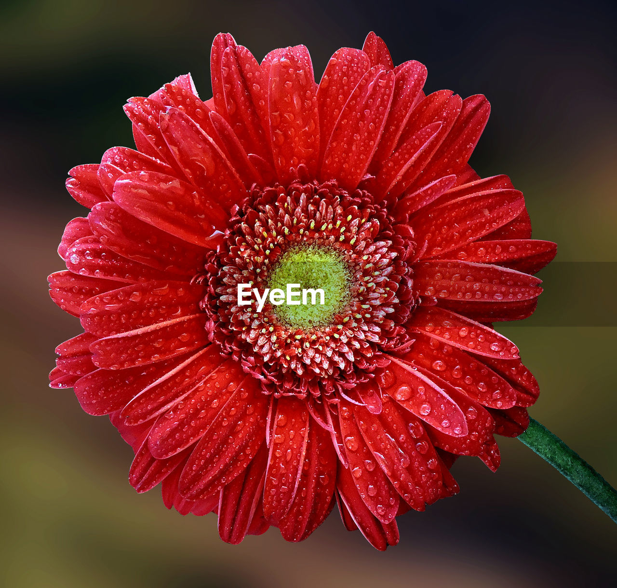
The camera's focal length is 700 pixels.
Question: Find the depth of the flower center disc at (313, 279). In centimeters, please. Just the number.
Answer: 14.8

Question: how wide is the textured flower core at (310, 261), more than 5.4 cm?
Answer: No.

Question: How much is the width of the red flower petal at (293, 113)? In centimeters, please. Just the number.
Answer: 0.9

